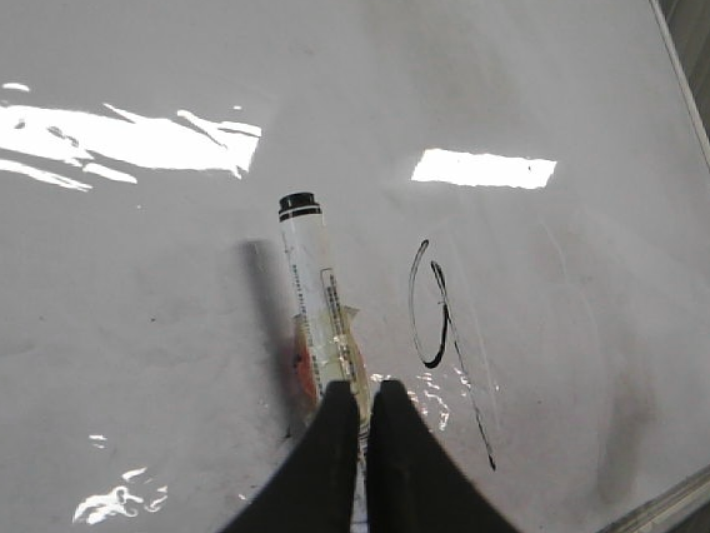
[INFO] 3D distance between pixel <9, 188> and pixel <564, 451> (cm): 28.0
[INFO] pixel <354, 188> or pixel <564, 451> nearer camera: pixel <354, 188>
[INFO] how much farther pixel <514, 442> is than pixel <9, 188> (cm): 11.6
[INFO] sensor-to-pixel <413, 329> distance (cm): 27.7
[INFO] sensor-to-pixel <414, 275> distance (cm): 28.7
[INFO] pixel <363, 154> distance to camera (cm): 28.8
